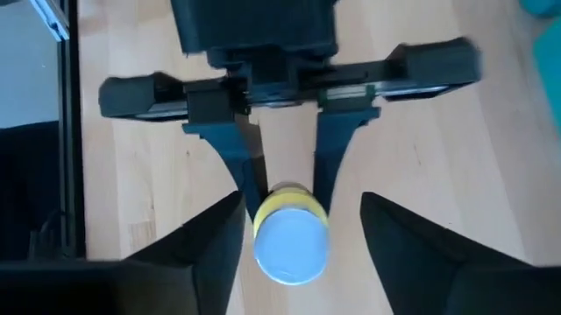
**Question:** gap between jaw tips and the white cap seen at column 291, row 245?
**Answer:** 18 millimetres

